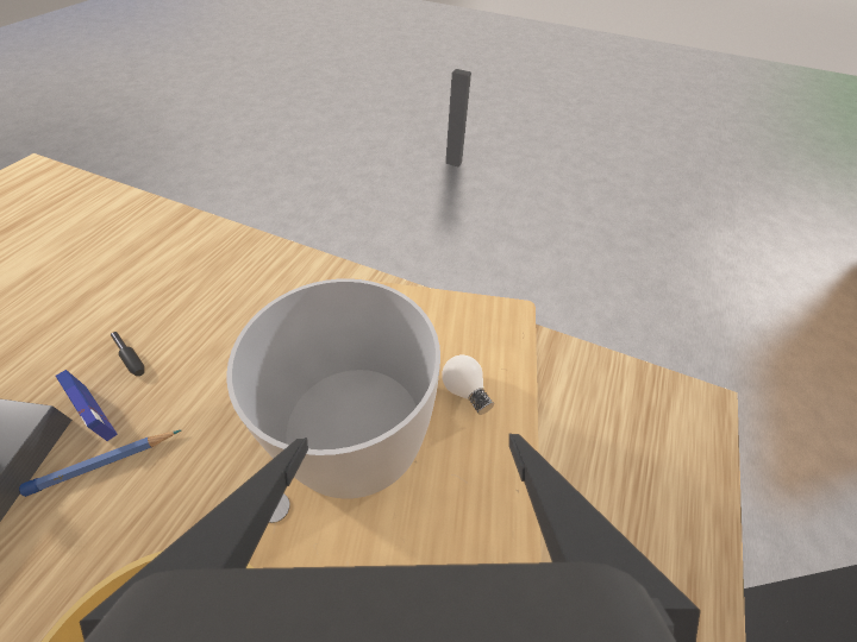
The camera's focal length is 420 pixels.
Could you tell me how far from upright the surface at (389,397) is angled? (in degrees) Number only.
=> 90
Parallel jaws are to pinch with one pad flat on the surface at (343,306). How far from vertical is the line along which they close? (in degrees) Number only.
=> 88
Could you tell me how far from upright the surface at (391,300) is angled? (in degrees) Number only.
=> 1
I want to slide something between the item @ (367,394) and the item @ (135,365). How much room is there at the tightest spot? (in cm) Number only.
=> 14.4
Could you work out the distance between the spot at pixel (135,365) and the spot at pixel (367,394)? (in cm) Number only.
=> 21.6
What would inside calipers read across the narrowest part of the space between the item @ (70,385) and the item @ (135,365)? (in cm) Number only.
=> 3.4
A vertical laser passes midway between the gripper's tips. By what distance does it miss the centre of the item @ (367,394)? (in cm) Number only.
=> 11.4
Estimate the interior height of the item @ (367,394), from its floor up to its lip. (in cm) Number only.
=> 11.2
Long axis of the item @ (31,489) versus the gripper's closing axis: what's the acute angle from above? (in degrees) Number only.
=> 26
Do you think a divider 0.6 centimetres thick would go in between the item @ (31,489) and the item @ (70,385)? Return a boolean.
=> true
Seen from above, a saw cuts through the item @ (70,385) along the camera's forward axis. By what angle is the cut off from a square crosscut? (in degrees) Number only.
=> 43
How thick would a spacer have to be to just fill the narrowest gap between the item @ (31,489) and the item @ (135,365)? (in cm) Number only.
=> 6.8
